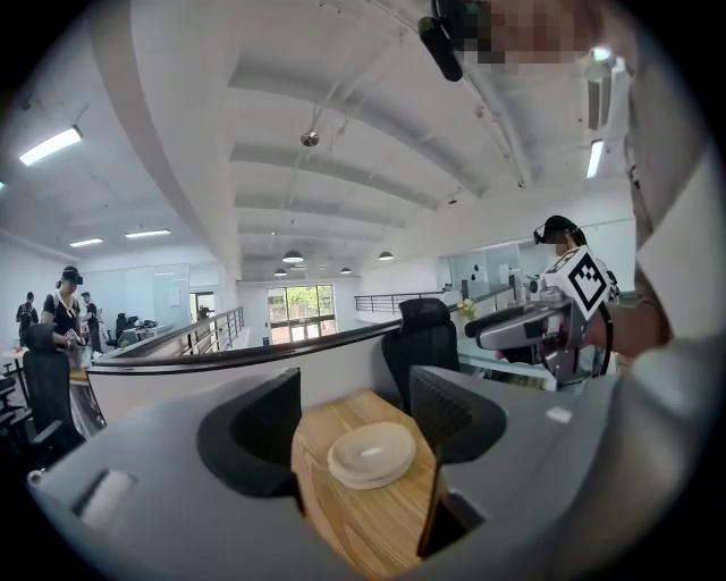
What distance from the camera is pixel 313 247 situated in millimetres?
6458

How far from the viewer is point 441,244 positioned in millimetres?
5340

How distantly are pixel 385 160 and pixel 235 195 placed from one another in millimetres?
3601

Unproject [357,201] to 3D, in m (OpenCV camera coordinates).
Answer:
(-0.062, -2.521, 4.676)

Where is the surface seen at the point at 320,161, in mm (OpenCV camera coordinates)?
(-799, -2558, 2967)

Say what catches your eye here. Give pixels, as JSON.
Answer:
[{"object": "box", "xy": [371, 455]}]

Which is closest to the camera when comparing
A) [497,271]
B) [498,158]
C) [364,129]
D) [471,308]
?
[471,308]

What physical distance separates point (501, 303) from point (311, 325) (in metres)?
5.999

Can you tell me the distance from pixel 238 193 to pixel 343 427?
4888 millimetres

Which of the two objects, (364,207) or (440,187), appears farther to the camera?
(364,207)

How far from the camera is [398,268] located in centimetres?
639.9

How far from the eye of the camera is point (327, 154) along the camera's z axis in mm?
2777

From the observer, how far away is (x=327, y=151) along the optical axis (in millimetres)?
2691

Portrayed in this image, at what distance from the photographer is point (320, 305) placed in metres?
6.631

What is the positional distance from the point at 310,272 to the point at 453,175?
555.9cm

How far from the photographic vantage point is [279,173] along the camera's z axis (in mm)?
3011

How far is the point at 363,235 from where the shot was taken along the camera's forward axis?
6.762 metres

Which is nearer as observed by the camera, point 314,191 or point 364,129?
point 364,129
